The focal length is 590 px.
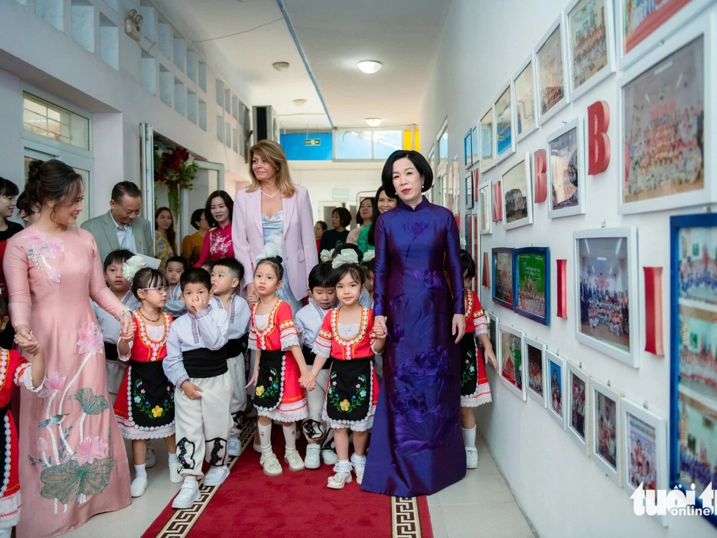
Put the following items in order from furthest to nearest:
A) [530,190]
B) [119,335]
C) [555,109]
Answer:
1. [119,335]
2. [530,190]
3. [555,109]

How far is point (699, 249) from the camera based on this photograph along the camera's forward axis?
1158mm

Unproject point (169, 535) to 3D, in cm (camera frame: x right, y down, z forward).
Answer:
(-78, 110, 246)

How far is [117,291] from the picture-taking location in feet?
10.9

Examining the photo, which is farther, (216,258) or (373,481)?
(216,258)

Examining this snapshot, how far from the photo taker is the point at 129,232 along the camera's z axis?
3.73 m

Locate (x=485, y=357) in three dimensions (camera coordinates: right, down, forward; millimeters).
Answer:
(752, 526, 3508)

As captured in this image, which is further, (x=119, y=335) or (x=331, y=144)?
(x=331, y=144)

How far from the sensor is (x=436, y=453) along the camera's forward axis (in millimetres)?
2883

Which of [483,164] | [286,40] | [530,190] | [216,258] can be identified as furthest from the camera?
[286,40]

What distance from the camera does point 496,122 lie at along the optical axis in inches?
122

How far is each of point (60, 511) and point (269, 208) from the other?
74.4 inches

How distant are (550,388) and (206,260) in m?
2.42

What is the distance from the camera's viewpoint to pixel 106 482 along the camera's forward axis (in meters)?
2.69

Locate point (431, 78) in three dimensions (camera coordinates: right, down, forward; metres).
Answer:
(0.87, -2.26, 7.06)

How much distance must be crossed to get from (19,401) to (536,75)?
2578 millimetres

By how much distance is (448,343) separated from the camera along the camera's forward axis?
2.87 m

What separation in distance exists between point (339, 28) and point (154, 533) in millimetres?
4773

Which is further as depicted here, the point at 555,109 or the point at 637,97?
the point at 555,109

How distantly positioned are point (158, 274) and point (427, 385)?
1.44 meters

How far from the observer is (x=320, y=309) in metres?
3.33

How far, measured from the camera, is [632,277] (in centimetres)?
145

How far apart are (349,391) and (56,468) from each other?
135 cm
